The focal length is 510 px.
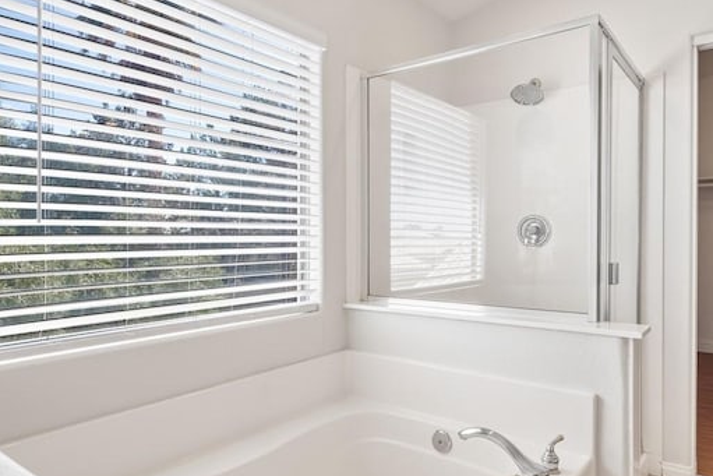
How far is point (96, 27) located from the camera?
1527mm

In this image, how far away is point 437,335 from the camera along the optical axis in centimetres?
210

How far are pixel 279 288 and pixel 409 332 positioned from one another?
0.59m

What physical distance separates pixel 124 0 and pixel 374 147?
1.22m

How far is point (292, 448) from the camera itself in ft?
6.00

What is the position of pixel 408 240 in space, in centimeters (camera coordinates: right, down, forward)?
(24, 1, 241)

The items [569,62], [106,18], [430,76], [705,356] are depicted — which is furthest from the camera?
[705,356]

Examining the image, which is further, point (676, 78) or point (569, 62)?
point (676, 78)

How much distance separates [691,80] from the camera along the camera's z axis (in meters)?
2.43

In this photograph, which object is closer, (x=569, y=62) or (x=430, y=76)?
(x=569, y=62)

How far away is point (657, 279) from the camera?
2.48 meters

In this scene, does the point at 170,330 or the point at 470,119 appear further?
the point at 470,119

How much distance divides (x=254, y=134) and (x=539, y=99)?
1193 millimetres

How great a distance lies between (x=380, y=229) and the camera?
8.03ft

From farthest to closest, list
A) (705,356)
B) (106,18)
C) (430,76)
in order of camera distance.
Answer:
(705,356)
(430,76)
(106,18)

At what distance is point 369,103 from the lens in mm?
2468

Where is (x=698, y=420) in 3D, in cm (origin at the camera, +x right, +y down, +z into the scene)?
(207, 111, 308)

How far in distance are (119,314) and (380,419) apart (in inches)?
43.4

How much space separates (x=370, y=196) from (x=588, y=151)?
3.18ft

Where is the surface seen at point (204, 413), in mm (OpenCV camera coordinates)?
(-524, 606, 1745)

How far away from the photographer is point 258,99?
6.65 feet

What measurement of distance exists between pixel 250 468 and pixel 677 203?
223 centimetres

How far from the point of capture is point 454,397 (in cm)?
202
